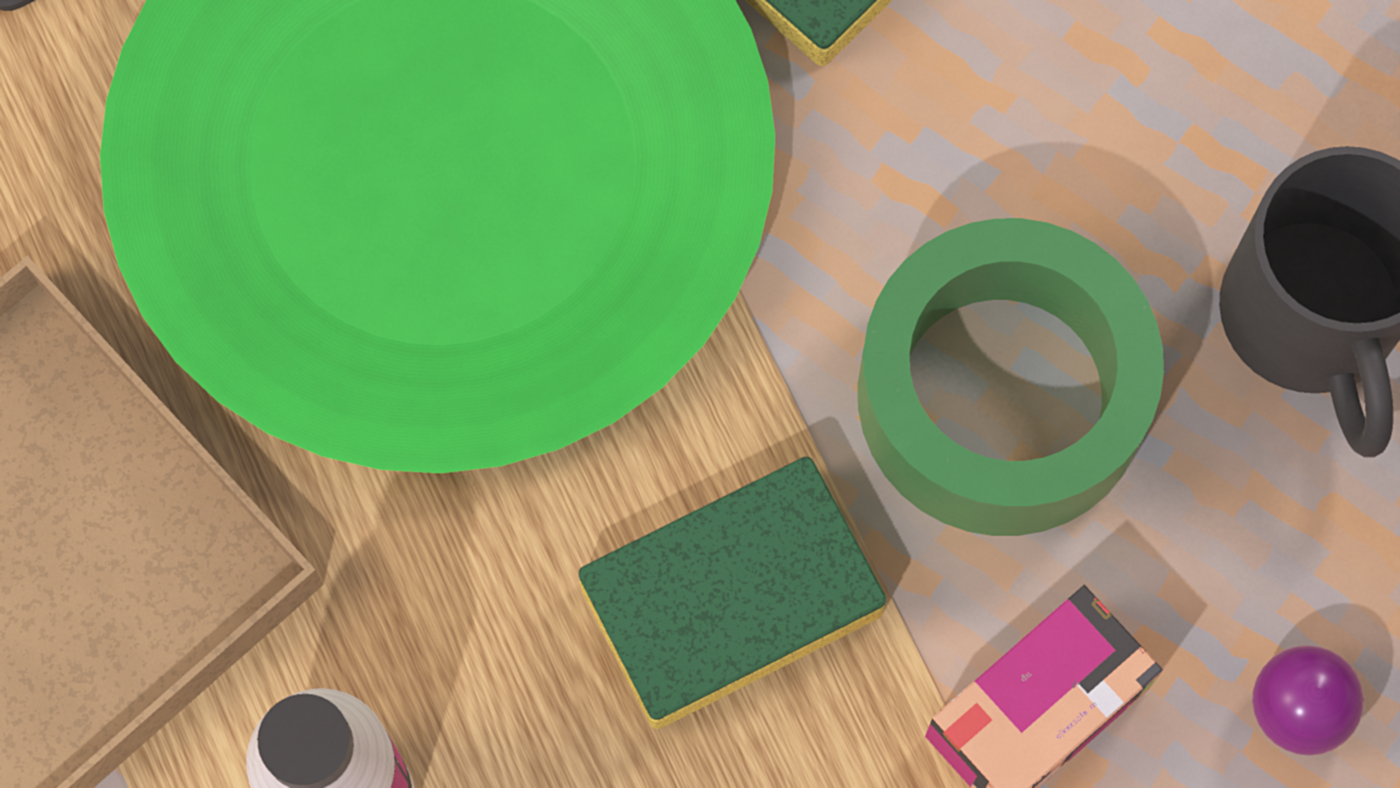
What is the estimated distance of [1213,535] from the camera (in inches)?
47.00

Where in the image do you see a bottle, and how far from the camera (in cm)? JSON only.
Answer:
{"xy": [323, 745], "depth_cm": 103.2}

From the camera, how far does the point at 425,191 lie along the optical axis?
4.020ft

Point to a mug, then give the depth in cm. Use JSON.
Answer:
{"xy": [1332, 276], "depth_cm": 121.7}

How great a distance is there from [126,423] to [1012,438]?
33.4 centimetres

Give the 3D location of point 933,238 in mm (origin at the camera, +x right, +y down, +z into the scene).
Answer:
(90, -60, 1225)

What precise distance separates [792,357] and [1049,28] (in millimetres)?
168

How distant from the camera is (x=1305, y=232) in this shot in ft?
4.008

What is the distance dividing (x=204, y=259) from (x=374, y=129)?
84 millimetres

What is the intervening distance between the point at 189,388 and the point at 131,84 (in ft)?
0.392

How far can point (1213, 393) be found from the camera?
3.965ft

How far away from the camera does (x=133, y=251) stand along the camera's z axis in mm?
1202

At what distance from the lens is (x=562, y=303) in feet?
3.979

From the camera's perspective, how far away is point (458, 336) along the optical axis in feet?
3.969

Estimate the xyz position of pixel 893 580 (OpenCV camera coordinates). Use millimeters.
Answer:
(72, 70, 1189)

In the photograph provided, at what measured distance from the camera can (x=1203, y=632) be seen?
1.184 meters

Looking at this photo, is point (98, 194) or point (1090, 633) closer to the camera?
point (1090, 633)
